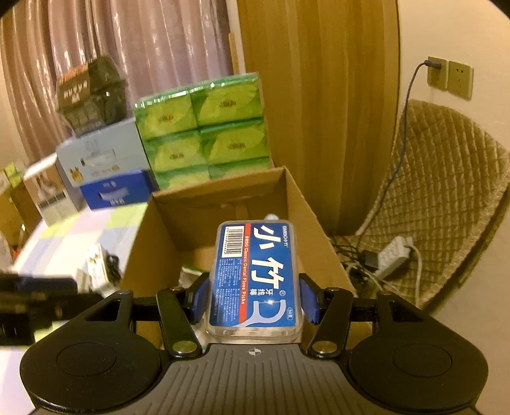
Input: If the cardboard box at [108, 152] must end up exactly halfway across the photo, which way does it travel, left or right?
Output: Right.
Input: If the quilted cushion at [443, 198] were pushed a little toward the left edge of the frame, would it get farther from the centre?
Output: No.
